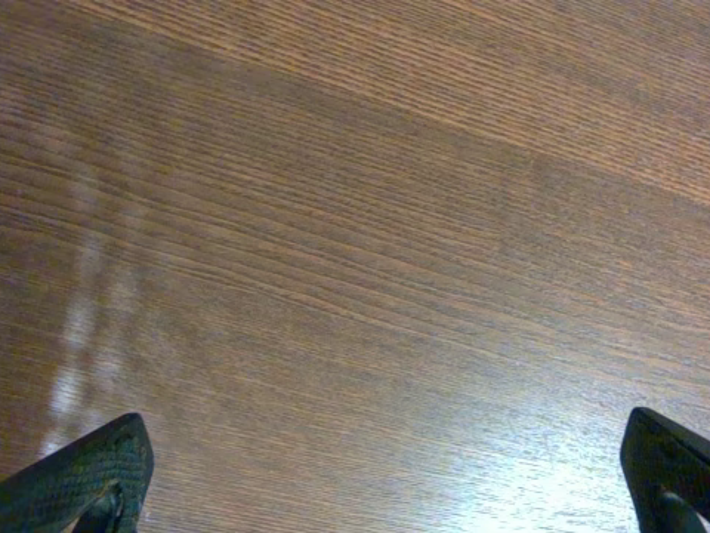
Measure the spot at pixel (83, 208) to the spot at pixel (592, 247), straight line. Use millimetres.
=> 251
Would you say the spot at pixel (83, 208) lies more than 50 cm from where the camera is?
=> no
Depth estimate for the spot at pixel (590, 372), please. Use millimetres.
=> 248
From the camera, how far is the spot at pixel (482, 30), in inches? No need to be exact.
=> 9
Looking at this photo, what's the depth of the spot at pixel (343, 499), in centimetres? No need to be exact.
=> 26
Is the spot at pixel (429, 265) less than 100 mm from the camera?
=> no
